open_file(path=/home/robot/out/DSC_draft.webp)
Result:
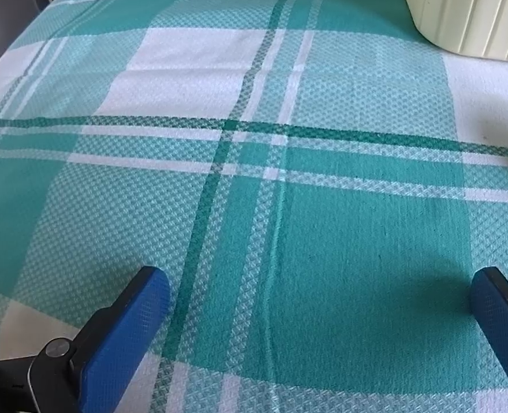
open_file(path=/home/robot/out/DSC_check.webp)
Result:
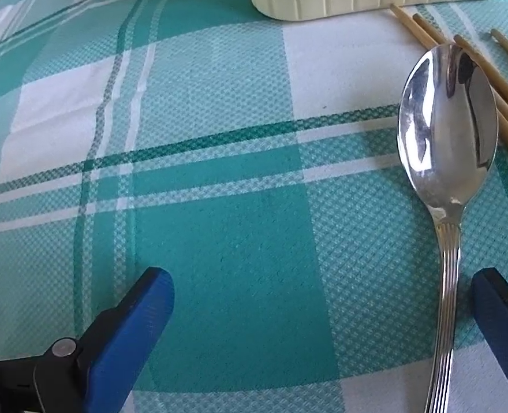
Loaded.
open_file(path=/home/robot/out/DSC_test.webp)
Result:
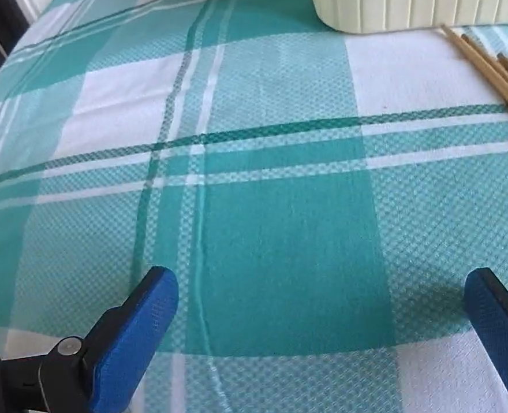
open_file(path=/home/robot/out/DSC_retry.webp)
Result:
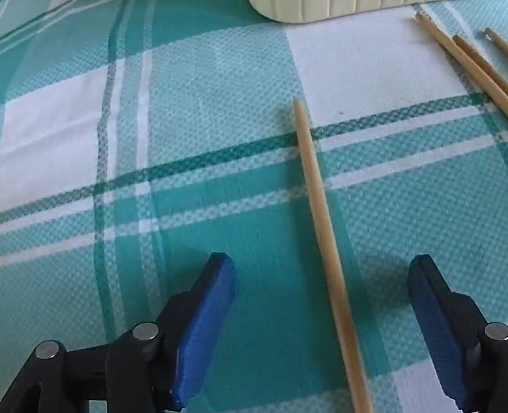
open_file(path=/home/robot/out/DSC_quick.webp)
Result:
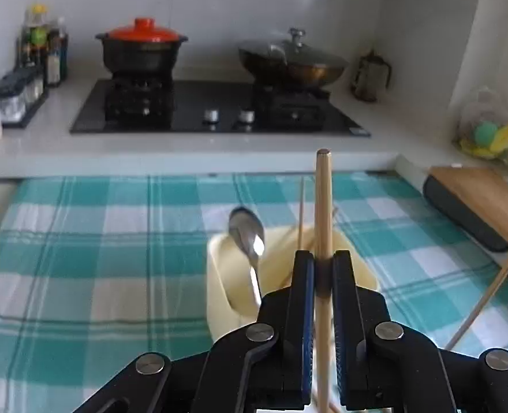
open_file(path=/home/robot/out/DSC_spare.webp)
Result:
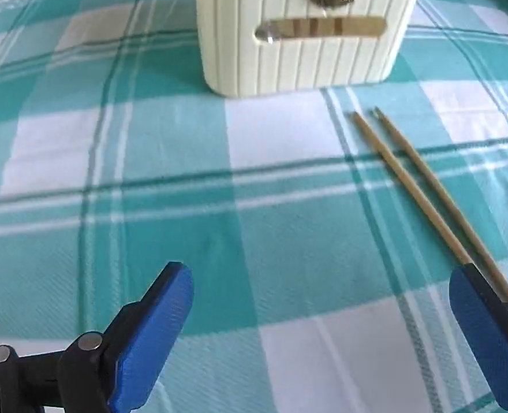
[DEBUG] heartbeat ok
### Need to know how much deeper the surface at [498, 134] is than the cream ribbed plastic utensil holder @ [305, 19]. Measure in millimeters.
42 millimeters

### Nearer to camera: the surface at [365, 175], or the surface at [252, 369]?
The surface at [252, 369]

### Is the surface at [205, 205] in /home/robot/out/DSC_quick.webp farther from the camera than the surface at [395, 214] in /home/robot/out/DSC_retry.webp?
Yes

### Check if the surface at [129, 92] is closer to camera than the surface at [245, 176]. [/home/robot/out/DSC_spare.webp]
No

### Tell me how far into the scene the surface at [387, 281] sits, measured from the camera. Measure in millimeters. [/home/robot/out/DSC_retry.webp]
117 millimeters

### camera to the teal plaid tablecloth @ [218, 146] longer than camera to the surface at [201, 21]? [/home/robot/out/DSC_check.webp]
No

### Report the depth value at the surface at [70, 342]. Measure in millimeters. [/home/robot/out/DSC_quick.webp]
374 millimeters

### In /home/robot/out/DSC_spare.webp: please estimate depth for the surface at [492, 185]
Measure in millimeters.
222 millimeters

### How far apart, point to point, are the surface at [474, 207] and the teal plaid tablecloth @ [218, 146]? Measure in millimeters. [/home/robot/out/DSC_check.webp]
103 millimeters

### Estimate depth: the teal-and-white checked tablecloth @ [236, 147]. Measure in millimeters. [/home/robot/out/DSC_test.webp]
159 millimeters

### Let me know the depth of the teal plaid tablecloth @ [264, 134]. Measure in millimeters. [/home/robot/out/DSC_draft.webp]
146 millimeters

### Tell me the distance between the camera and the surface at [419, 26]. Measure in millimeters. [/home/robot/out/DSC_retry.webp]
156 millimeters

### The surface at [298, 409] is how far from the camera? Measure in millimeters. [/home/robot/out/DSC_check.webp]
100 millimeters

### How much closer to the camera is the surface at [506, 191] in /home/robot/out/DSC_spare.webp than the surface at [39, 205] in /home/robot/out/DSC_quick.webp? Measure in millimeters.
352 millimeters

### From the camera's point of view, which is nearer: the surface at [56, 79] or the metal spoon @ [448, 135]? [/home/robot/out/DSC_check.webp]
The metal spoon @ [448, 135]

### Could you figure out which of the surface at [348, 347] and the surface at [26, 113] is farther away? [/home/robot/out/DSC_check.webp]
The surface at [26, 113]

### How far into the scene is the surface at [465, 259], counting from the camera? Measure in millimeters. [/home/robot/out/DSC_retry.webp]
114 millimeters

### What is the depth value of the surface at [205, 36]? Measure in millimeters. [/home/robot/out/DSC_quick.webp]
1098 millimeters

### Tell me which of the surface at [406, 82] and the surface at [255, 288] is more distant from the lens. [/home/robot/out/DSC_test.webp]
The surface at [406, 82]

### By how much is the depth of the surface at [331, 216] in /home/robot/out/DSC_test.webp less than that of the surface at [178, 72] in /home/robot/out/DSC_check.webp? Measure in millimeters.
36 millimeters

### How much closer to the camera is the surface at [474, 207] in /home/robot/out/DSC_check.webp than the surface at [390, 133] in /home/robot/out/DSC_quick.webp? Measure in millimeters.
836 millimeters

